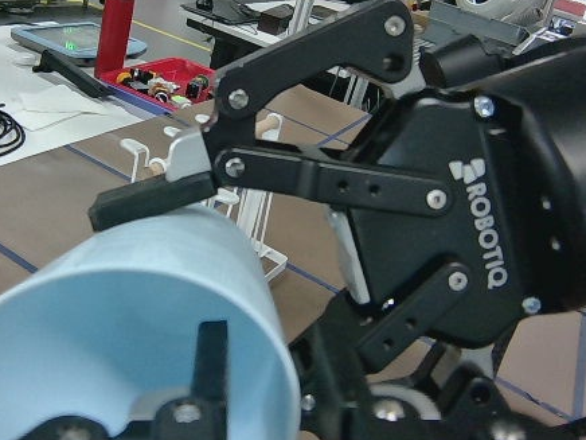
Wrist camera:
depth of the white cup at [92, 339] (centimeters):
18.4
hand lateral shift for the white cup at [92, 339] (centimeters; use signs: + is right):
-5.5
